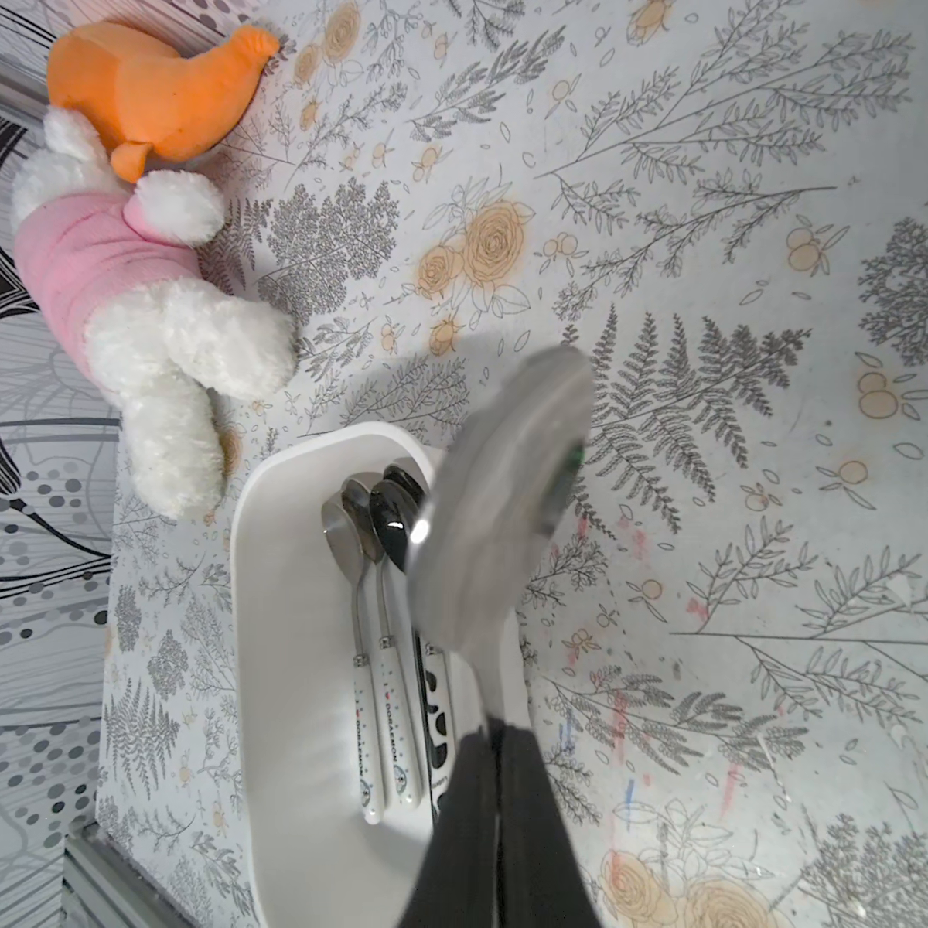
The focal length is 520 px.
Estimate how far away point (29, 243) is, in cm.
38.6
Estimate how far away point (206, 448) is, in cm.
40.5
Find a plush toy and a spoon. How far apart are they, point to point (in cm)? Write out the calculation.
Plush toy: pixel (161, 104), depth ≈ 40.7 cm
Spoon: pixel (342, 536), depth ≈ 32.5 cm
Difference in the image plane ≈ 34.7 cm
Depth difference = 40.7 - 32.5 = 8.2 cm
Distance = sqrt(difference in the image plane^2 + depth difference^2) = sqrt(34.7^2 + 8.2^2) = 35.7 cm
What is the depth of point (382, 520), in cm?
28.5
